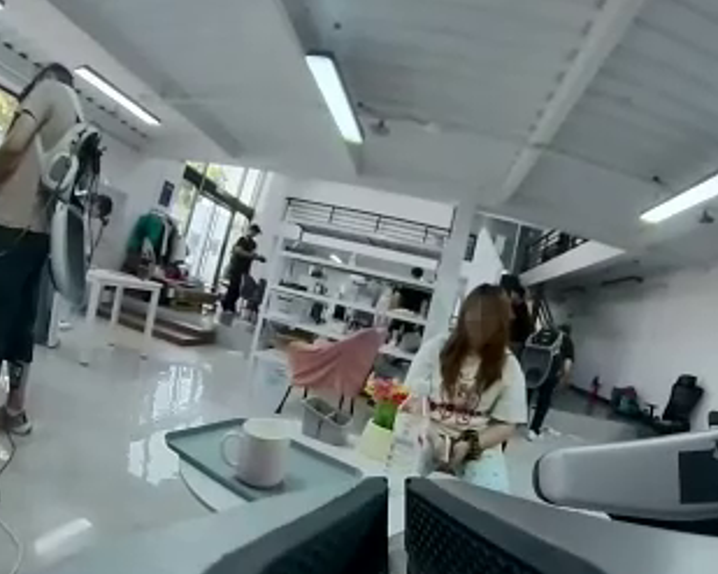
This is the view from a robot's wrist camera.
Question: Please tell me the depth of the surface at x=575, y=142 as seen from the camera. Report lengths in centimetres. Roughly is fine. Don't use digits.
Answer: two hundred seventy-one centimetres

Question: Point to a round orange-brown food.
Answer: no round orange-brown food visible

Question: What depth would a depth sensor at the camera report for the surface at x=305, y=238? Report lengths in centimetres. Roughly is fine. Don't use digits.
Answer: four hundred thirty-eight centimetres

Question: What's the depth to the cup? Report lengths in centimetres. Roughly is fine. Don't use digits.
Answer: fifty-one centimetres

